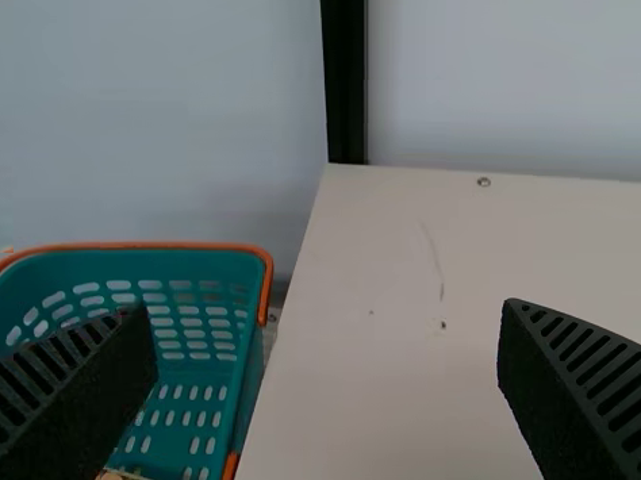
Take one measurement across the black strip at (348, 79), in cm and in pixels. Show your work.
True size: about 4.0 cm
Endpoints: (325, 79), (365, 79)
Size in pixels = 365 - 325 = 40 px
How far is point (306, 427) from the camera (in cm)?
35.4
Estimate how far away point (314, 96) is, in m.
0.568
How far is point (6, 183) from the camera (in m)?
0.697
